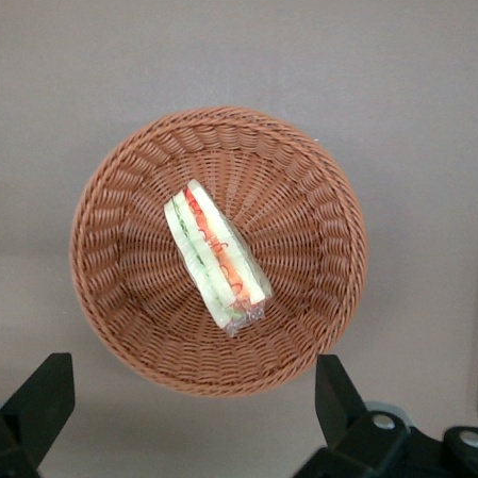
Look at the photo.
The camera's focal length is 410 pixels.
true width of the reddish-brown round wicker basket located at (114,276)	29 centimeters
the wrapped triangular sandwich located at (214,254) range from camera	37 centimeters
